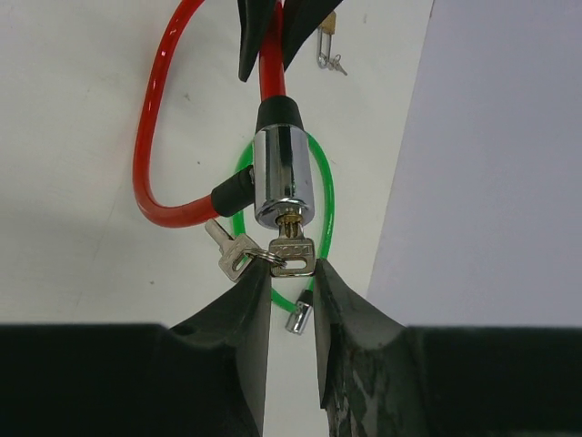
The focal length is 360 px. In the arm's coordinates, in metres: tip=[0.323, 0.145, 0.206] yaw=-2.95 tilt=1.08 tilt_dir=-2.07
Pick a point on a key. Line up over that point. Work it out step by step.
Key: at (233, 263)
Going straight down, the gripper lands at: (292, 267)
Gap right in the image ≈ -0.014 m
Gap up in the image ≈ 0.001 m
Image right, in the arm's axes = (cos(yaw), sin(yaw)) = (cos(-2.95), sin(-2.95)) = (-0.982, -0.190)
Image up, in the arm's axes = (-sin(yaw), cos(yaw)) = (0.190, -0.982)
Move = gap right · image right + gap up · image up = -0.014 · (-0.982, -0.190) + 0.001 · (0.190, -0.982) = (0.014, 0.002) m
New position = tip + move = (0.323, 0.145) + (0.014, 0.002) = (0.337, 0.147) m
Distance to move = √(0.014² + 0.002²) = 0.014 m
Lined up to begin with (within 0.02 m)? 0.014 < 0.02, so yes
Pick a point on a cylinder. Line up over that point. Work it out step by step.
Cylinder: at (284, 184)
Going straight down, the gripper lands at: (292, 267)
Gap right in the image ≈ -0.006 m
Gap up in the image ≈ 0.035 m
Image right, in the arm's axes = (cos(yaw), sin(yaw)) = (cos(-2.95), sin(-2.95)) = (-0.982, -0.190)
Image up, in the arm's axes = (-sin(yaw), cos(yaw)) = (0.190, -0.982)
Move = gap right · image right + gap up · image up = -0.006 · (-0.982, -0.190) + 0.035 · (0.190, -0.982) = (0.013, -0.033) m
New position = tip + move = (0.323, 0.145) + (0.013, -0.033) = (0.336, 0.112) m
Distance to move = √(0.013² + (-0.033)²) = 0.035 m
Lined up to begin with (within 0.02 m)? 0.035 ≥ 0.02, so no
